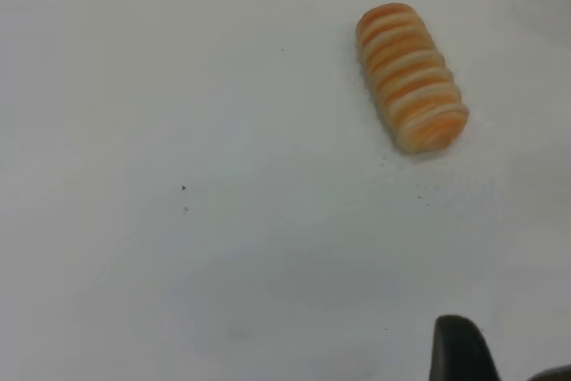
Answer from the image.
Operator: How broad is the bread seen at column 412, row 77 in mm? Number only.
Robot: 63
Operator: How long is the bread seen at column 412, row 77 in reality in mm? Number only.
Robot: 133
